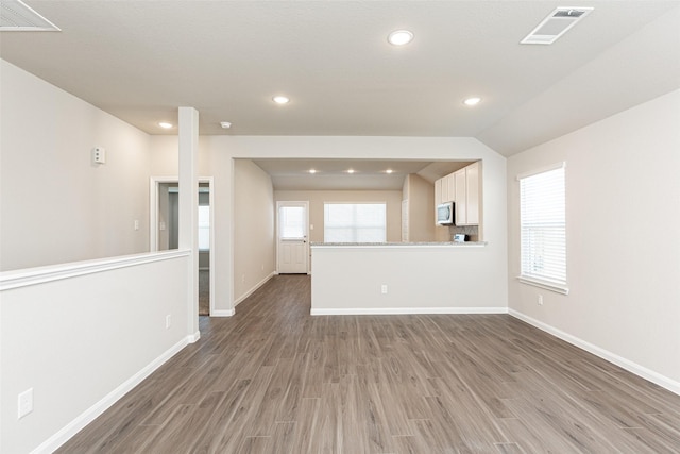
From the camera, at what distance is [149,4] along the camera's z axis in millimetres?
1764

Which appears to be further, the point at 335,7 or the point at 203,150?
the point at 203,150

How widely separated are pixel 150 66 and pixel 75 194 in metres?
1.54

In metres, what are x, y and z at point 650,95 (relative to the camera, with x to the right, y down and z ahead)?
(2.39, -1.01, 2.38)

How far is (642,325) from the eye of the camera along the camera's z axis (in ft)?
8.22

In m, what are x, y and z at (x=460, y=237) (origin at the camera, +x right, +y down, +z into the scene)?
(2.03, 0.18, 5.21)

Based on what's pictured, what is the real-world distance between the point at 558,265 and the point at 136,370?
4.23 metres

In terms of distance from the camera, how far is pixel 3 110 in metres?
2.34

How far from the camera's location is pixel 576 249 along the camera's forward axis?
10.4ft

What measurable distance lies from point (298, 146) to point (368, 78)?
1870 millimetres

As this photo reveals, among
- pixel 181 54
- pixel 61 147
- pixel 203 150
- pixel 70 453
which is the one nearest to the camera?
pixel 70 453

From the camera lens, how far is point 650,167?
8.00 feet

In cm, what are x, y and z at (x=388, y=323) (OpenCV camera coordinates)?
(61, 122, 391)

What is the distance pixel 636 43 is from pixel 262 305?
16.1 ft

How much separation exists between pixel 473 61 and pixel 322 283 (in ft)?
10.3

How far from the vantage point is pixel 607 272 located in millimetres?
2822

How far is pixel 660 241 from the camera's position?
2.38m

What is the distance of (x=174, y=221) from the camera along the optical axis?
797cm

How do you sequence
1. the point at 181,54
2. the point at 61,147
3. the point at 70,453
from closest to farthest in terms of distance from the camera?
the point at 70,453, the point at 181,54, the point at 61,147

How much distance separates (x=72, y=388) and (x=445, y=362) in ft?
8.90

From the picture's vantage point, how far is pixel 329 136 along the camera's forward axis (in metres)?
4.27

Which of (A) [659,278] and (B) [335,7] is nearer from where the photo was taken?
(B) [335,7]

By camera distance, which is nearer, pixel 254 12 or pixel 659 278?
pixel 254 12
